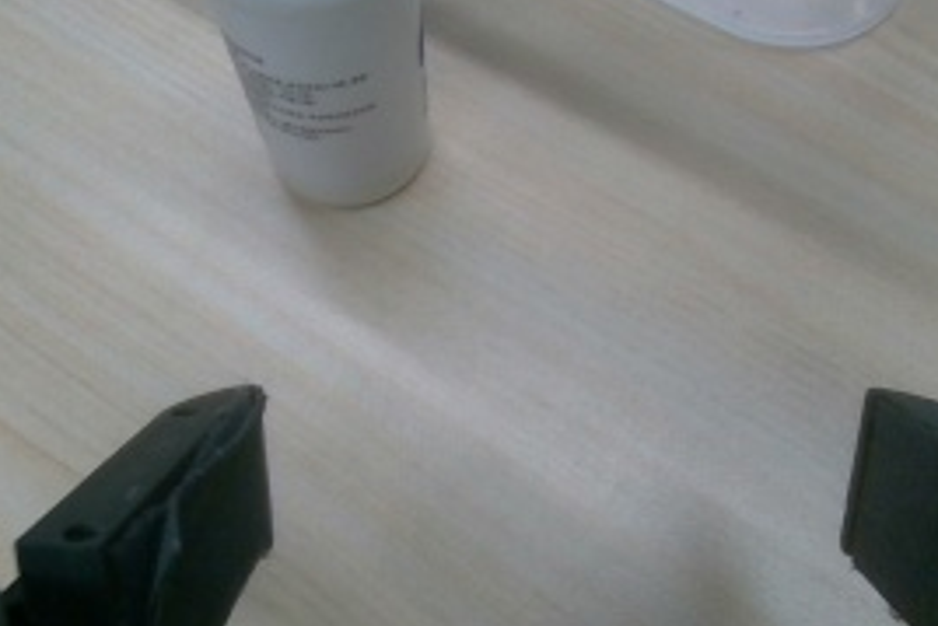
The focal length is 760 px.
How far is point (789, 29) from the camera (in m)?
0.16
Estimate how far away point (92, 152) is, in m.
0.14
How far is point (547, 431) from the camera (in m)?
0.13
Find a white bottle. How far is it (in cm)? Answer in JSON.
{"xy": [320, 12], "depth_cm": 10.0}
